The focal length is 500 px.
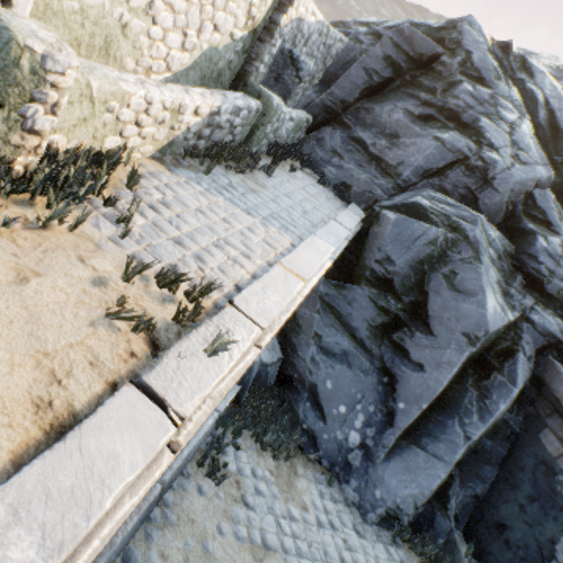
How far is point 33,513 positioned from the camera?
192 centimetres

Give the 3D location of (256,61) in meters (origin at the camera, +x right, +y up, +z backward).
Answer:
(-0.47, 3.99, -8.63)

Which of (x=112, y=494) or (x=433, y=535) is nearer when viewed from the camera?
(x=112, y=494)

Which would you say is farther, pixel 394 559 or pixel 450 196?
pixel 450 196

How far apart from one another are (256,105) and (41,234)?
5555 millimetres

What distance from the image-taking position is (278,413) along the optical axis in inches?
357

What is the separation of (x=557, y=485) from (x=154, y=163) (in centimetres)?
760

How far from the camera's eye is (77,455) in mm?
2214

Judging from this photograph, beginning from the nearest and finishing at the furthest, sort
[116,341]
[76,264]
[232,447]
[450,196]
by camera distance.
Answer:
[116,341]
[76,264]
[232,447]
[450,196]

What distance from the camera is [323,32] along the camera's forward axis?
453 inches

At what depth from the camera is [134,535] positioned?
5969 mm

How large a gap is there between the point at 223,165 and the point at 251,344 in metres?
4.57

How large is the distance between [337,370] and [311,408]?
2.58ft

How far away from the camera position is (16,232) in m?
3.32

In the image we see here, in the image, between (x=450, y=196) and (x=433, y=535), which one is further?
(x=450, y=196)

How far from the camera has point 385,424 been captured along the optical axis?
9124 millimetres

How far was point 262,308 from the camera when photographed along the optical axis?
171 inches

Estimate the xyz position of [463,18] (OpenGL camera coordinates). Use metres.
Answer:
(4.22, 6.24, -11.72)

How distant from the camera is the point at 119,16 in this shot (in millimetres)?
5022

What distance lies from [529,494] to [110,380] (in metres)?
8.03

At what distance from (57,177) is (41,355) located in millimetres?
1990

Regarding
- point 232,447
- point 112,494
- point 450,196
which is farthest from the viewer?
point 450,196

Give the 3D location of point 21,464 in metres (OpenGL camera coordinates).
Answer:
(-1.13, -0.78, -2.16)
